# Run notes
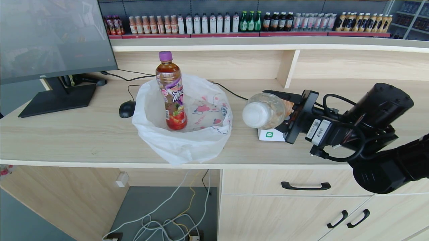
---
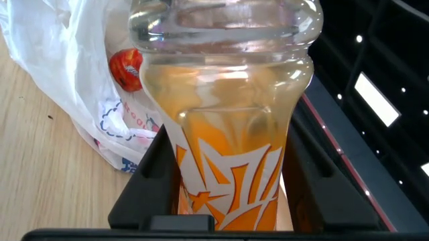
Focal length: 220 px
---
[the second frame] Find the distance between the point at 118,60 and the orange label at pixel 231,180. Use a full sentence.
The Euclidean distance from the point at 118,60 to the orange label at pixel 231,180 measures 29.0cm.
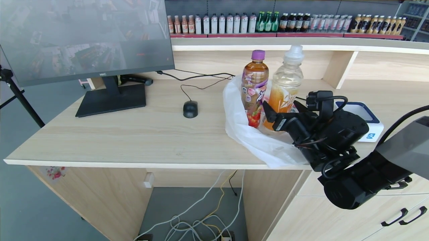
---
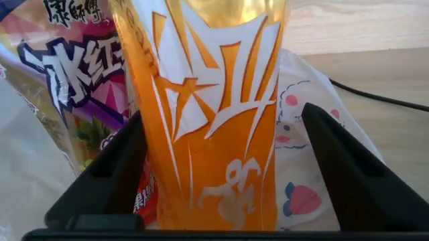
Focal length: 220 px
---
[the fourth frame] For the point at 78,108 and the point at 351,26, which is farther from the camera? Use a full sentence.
For the point at 78,108 versus the point at 351,26, the deeper object is the point at 351,26.
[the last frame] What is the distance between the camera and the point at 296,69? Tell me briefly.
Measured from the camera, the point at 296,69 is 19.1cm away.
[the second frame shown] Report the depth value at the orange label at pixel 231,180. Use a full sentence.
From the lens, the orange label at pixel 231,180 is about 8.2cm away.
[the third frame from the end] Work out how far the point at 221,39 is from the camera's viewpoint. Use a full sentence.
From the look of it, the point at 221,39 is 6.7cm from the camera.
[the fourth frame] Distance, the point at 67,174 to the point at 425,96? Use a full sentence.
The point at 425,96 lies at a distance from the point at 67,174 of about 36.0cm.
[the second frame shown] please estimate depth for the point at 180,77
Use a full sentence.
The point at 180,77 has a depth from the camera of 7.0cm.
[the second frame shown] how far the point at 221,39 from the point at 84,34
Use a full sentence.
The 3D distance between the point at 221,39 and the point at 84,34 comes to 20.8cm.
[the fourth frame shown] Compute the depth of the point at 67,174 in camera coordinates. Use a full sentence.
The image puts the point at 67,174 at a depth of 15.9cm.
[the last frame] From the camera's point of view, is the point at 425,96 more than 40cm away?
No.
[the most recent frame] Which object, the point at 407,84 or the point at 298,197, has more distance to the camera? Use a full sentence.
Of the two, the point at 407,84 and the point at 298,197, the farther is the point at 407,84.
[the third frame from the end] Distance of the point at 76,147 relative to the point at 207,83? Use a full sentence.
Between the point at 207,83 and the point at 76,147, the distance is 18.3cm.
